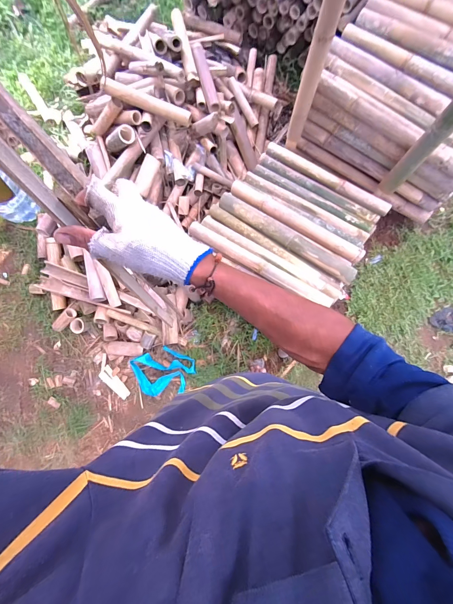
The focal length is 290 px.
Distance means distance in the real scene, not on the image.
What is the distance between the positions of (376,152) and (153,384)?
5.226 ft

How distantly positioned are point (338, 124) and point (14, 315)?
1980 millimetres

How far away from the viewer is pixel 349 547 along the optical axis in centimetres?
13.3

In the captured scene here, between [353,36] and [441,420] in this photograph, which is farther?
[353,36]

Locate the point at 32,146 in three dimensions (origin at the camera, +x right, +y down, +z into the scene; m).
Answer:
(-0.260, -0.209, 0.392)

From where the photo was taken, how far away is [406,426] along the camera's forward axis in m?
0.246

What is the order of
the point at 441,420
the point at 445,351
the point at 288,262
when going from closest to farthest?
1. the point at 441,420
2. the point at 288,262
3. the point at 445,351

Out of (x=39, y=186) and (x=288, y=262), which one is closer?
(x=39, y=186)

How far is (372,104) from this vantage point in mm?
1287

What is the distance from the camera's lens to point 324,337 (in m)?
0.329

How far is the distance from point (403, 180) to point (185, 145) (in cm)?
111.9

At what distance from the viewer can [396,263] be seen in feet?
5.385

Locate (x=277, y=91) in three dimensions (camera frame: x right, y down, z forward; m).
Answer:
(0.327, -1.345, 1.865)

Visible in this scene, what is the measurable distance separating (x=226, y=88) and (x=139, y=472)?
2003 mm

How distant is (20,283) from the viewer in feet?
5.421

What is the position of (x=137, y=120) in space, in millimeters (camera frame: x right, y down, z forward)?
(-446, -914, 1468)

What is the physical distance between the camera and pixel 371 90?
133.3 cm

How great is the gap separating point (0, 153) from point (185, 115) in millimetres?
1472

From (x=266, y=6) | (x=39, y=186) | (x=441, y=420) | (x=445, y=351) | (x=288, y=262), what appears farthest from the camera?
(x=266, y=6)

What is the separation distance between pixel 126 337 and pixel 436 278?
173.9 centimetres

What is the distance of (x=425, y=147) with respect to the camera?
118.2 cm

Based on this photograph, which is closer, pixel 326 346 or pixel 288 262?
pixel 326 346

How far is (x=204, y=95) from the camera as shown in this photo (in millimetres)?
1533
